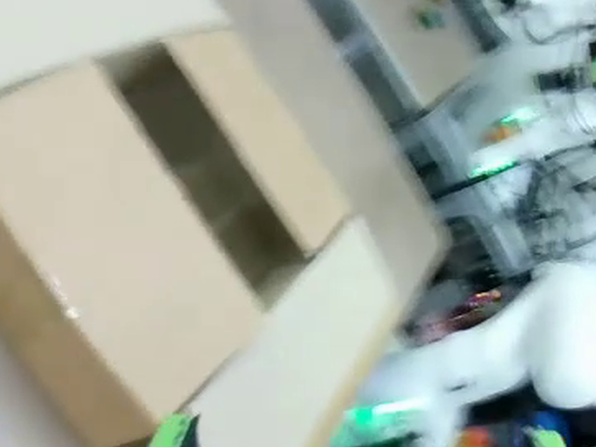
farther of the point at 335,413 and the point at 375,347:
the point at 375,347
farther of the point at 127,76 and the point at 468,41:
the point at 468,41
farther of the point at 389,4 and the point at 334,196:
the point at 389,4
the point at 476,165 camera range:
1829 millimeters
